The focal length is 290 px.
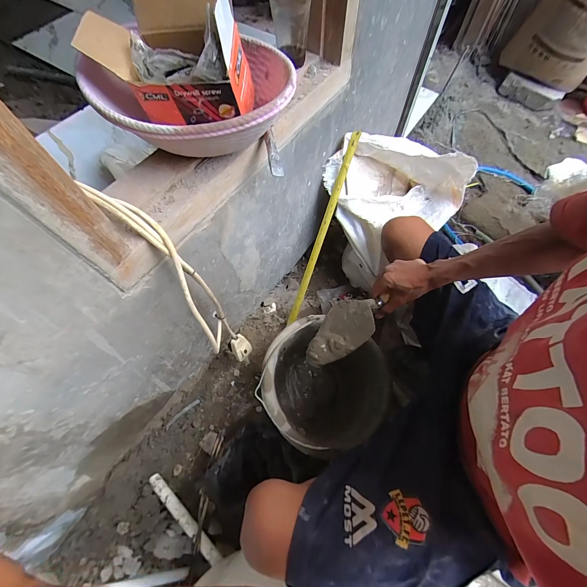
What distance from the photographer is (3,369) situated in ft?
0.912

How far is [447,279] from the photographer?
1.586 feet

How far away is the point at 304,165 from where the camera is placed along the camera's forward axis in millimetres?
548

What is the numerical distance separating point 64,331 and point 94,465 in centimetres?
34.6

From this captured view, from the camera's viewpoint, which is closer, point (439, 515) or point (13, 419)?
point (13, 419)

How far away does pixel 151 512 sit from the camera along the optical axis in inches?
22.06

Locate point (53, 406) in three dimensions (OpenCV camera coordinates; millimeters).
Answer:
(-294, 138, 356)

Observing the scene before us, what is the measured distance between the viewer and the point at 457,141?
1205mm

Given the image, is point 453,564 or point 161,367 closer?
point 453,564

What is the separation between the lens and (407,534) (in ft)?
1.115

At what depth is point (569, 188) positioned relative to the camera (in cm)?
93.9

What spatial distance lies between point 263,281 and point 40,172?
0.494 metres

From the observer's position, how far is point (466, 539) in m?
0.354

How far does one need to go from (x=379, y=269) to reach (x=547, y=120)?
1241 mm

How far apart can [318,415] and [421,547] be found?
1.146ft

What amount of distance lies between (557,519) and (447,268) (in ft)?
1.161

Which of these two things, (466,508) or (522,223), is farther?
(522,223)

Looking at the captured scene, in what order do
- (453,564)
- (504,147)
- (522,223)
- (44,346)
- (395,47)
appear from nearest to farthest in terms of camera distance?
1. (44,346)
2. (453,564)
3. (395,47)
4. (522,223)
5. (504,147)

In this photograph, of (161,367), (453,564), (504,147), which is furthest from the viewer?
(504,147)

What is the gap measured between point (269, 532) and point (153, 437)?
397 mm

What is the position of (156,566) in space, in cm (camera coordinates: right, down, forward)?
(-26.1, 52.0, 55.4)

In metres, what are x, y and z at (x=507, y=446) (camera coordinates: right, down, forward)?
(0.186, 0.133, 0.253)

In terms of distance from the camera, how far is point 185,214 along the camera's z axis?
36.9cm
